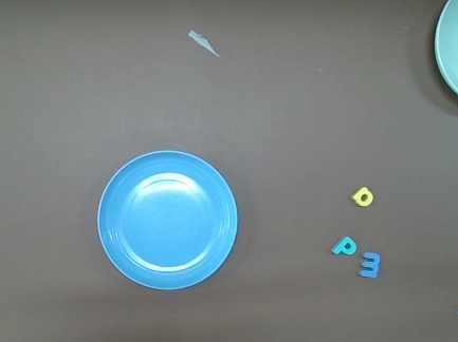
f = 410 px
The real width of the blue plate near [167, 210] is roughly 7.7 inches.
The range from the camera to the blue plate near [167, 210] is 23.4 inches.
